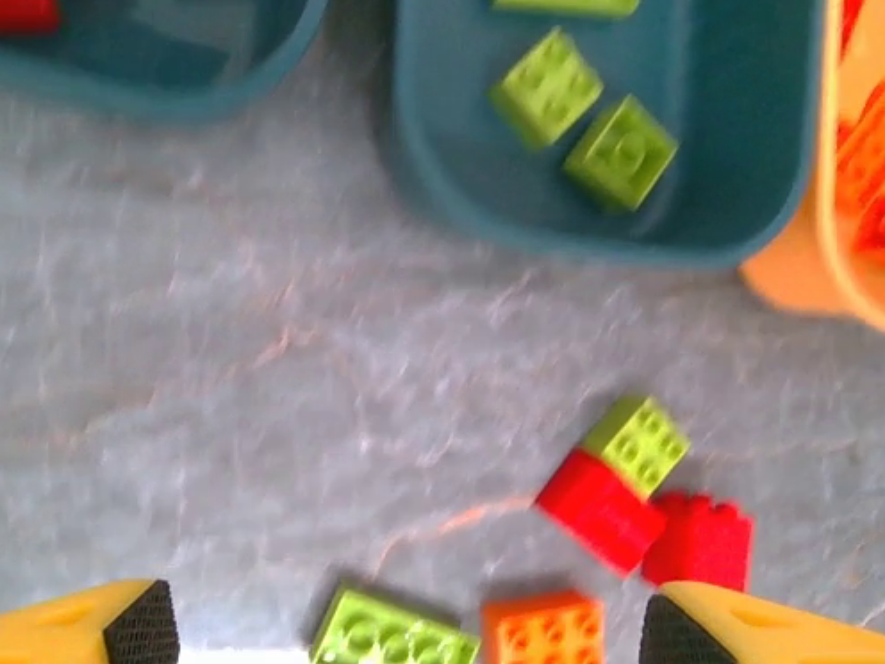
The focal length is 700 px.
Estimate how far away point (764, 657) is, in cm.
6.8
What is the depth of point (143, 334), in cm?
25.7
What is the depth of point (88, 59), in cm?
24.5
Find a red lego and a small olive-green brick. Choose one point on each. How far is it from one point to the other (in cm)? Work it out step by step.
Red lego: at (584, 497), depth ≈ 29.7 cm
Small olive-green brick: at (636, 438), depth ≈ 30.0 cm
Difference across the image ≈ 3.4 cm
Depth difference = 30.0 - 29.7 = 0.3 cm
Distance = √(difference across the image² + depth difference²) = √(3.4² + 0.3²) = 3.4 cm
